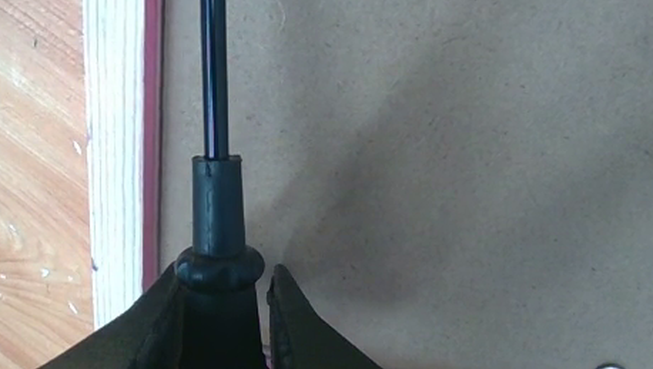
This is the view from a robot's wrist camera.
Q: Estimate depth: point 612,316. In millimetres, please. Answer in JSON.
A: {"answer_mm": 148}
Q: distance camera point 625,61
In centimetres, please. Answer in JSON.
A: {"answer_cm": 12.6}
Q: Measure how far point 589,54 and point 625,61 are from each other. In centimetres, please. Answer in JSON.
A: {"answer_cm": 0.7}
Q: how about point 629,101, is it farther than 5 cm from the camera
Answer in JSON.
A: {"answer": true}
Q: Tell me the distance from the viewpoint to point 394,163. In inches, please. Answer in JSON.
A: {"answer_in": 5.6}
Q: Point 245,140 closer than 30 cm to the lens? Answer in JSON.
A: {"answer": true}
